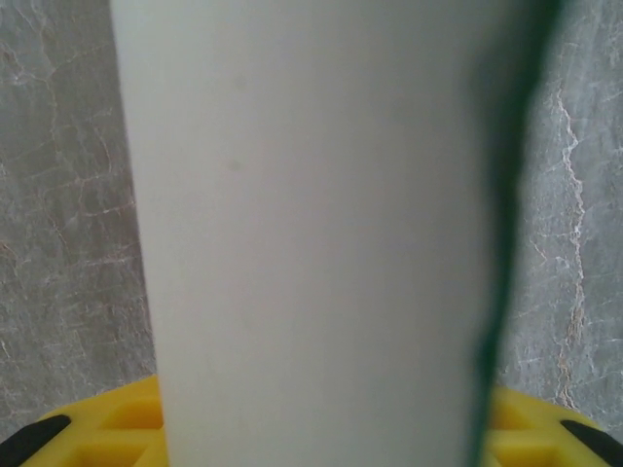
how far apart the spot at pixel (621, 236) and the spot at pixel (142, 287)
(Unit: centimetres) Approx. 20.9 cm.
the camera and the spot at pixel (520, 433) more than 4 cm apart? (yes/no) Yes.
Where along the depth axis is the spot at pixel (544, 354), counting from the camera? (Unit: centimetres) Approx. 17.5 cm.
Length of the straight line joining the spot at pixel (579, 297) and the spot at pixel (70, 258)? (Unit: centimetres) Approx. 22.5 cm.
camera distance: the spot at pixel (621, 236) less than the spot at pixel (98, 417)? (yes/no) No.
Work out how far the spot at pixel (520, 433) is from the spot at pixel (544, 354). (Unit: centimetres) Approx. 14.2 cm.
depth of the spot at pixel (70, 258)
(Unit: centimetres) Approx. 16.4 cm.
